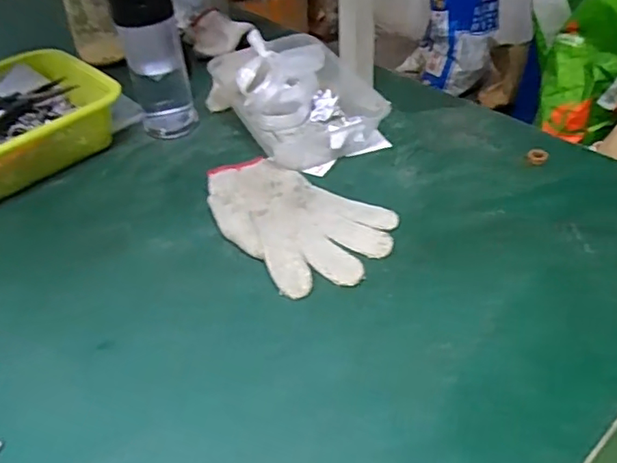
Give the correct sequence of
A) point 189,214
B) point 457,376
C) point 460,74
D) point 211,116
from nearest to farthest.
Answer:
point 457,376 < point 189,214 < point 211,116 < point 460,74

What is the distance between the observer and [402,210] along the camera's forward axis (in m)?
0.54

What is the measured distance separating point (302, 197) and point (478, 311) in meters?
0.21

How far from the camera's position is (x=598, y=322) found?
1.404 ft

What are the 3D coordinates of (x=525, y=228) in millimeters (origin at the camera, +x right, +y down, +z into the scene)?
(202, -3, 512)

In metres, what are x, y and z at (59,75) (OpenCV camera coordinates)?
(-0.309, -0.193, 0.680)

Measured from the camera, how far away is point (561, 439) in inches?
14.26

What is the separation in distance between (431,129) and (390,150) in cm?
6.5

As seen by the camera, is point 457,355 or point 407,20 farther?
point 407,20

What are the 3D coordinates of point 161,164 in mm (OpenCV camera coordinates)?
(-167, -76, 623)

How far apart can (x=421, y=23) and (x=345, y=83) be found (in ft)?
5.95

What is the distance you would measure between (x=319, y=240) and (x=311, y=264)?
30 mm

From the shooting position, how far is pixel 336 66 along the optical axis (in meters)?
0.69

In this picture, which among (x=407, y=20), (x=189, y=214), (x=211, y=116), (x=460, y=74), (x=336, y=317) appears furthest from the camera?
(x=407, y=20)

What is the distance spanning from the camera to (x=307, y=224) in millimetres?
524

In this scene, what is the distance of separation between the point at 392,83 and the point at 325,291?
1.209 feet

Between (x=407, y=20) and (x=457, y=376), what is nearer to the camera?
(x=457, y=376)

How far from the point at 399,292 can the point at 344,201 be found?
0.12 metres

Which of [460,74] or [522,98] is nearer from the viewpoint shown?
[522,98]

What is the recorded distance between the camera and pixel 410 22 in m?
2.30

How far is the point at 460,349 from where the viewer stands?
421 mm

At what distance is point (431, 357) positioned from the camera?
41.7 centimetres

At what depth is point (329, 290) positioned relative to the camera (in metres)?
0.47
